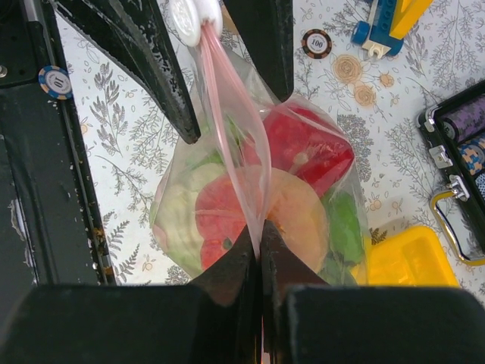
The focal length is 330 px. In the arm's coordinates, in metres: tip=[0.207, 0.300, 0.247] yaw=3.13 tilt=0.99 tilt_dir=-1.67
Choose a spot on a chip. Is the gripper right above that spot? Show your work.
Chip: at (316, 41)
Where the gripper would land: (236, 224)
Gap right in the picture ≈ 0.102 m
Gap up in the picture ≈ 0.233 m
Picture right, in the arm's axes = (cos(yaw), sin(yaw)) = (cos(3.13), sin(3.13)) = (-1.000, 0.012)
Picture up, in the arm's axes = (-sin(yaw), cos(yaw)) = (-0.012, -1.000)
Move = gap right × picture right + gap up × picture up = 0.102 × (-1.000, 0.012) + 0.233 × (-0.012, -1.000) = (-0.105, -0.232) m
New position = tip + move = (0.207, 0.300) + (-0.105, -0.232) = (0.102, 0.068) m
Length of the move = √((-0.105)² + (-0.232)²) = 0.255 m
Lined up (within 0.02 m)? 0.255 ≥ 0.02, so no
